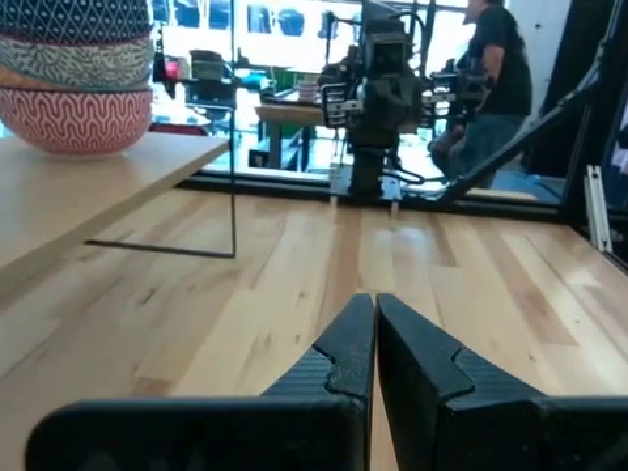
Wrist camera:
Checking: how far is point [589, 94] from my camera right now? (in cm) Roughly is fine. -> ~65 centimeters
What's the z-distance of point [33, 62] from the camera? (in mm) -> ~305 millimeters
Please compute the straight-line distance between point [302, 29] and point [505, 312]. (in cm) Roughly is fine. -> ~409 centimeters
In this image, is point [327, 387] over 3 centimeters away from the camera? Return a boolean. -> true
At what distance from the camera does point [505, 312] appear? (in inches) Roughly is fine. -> ~18 inches
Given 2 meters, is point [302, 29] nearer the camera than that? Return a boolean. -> false
